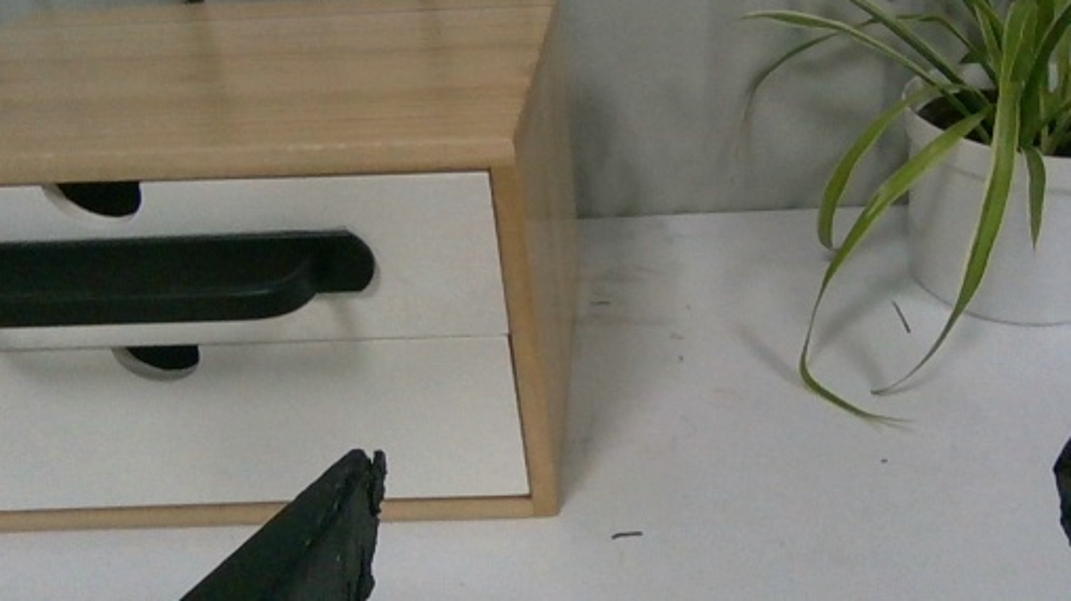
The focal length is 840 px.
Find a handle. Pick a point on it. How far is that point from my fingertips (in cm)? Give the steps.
Where the fingertips would meet: pixel (684, 454), depth ≈ 10.0 cm
Handle: pixel (222, 277), depth ≈ 34.2 cm
Ahead = object depth − fingertip depth = 34.2 − 10.0 = 24.2 cm
Right of the fingertips ≈ -17.0 cm
Down from the fingertips ≈ -1.8 cm
Total distance = √(ahead² + right² + down²) = √(24.2² + (-17.0)² + (-1.8)²) = 29.6 cm
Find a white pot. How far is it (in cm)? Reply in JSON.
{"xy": [1065, 277], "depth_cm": 55.8}
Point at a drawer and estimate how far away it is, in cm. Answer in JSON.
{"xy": [53, 429], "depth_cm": 41.5}
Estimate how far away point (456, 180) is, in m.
0.340
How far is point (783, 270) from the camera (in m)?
0.667
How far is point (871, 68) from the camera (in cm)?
67.2
